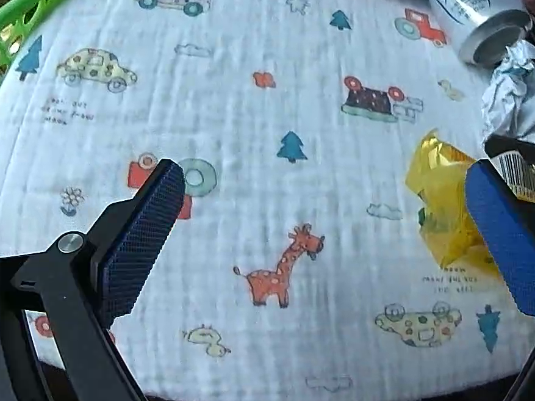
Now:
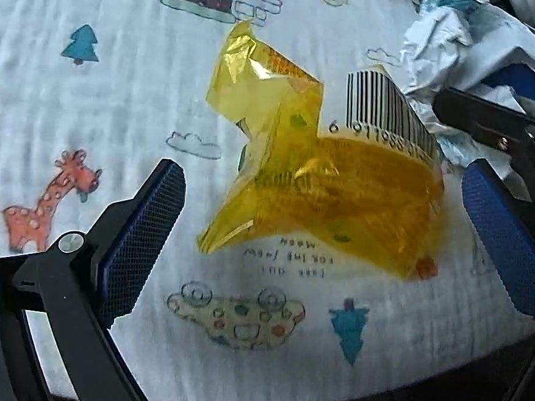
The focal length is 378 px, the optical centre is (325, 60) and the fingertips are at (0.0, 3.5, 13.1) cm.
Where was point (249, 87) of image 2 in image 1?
[437, 171]
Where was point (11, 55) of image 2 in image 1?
[234, 159]
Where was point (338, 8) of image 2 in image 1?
[459, 101]
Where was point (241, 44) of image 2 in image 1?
[431, 144]
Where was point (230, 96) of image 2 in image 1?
[422, 177]
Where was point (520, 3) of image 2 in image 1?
out of view
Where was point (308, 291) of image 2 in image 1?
[462, 302]
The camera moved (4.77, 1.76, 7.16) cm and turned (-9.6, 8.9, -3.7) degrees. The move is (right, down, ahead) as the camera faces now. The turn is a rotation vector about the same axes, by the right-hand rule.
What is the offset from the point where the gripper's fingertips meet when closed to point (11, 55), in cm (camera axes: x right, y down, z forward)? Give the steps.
Match in image 1: (234, 159)
Lens distortion: too large to triangulate
Depth by eye: about 11.3 cm
Right of the camera: about -12.7 cm
Down from the camera: about -0.2 cm
From the fingertips = (right, down, depth) - fingertips = (-12.7, -0.2, 11.3) - (0.0, 3.5, 13.1) = (-12.7, -3.7, -1.8) cm
Would closing now pinch that exact spot? no
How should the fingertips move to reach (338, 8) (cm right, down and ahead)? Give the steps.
Match in image 1: (459, 101)
Lens distortion: too large to triangulate
Depth by eye: about 20.4 cm
Right of the camera = (x - centre x) * depth / focal length = (338 - 325) * 20.4 / 378 = 0.7 cm
Down from the camera = (y - centre y) * depth / focal length = (8 - 60) * 20.4 / 378 = -2.8 cm
From the fingertips = (right, down, depth) - fingertips = (0.7, -2.8, 20.4) - (0.0, 3.5, 13.1) = (0.7, -6.3, 7.3) cm
Would closing now pinch that exact spot? no
